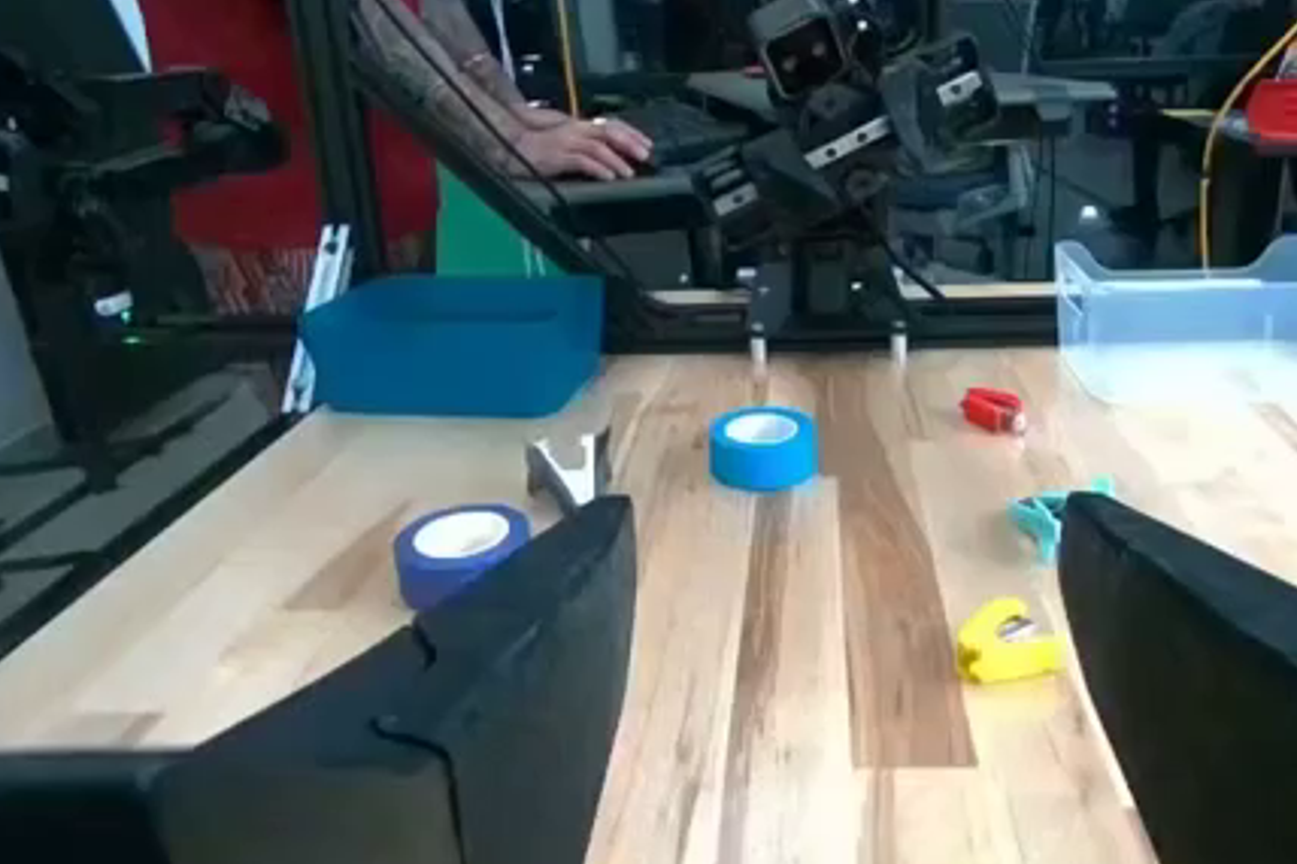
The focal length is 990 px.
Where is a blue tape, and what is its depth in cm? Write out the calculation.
Position in the image: (762, 438)
Edges: (710, 450), (816, 450)
Apparent size = 816 - 710 = 106 px
Physical size ~ 6.0 cm
Depth = focal length * physical size / apparent size = 990 * 6.0 / 106 = 56.0 cm
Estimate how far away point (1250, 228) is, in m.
2.594
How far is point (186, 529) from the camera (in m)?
0.525
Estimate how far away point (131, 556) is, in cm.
50.0
